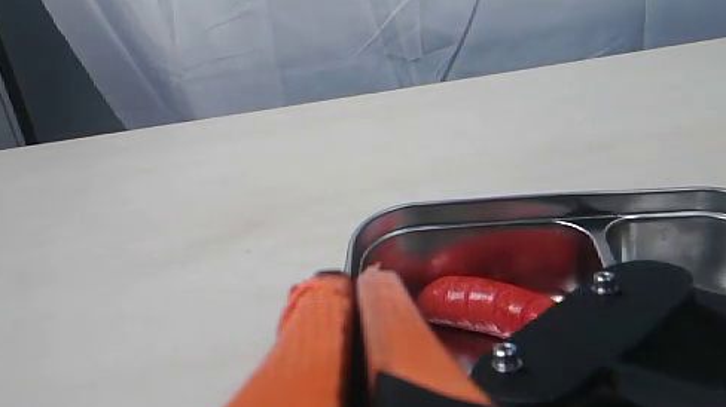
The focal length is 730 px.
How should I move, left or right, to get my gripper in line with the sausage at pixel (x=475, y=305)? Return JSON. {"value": "right"}
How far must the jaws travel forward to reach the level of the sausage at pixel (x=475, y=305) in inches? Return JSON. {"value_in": 9.3}
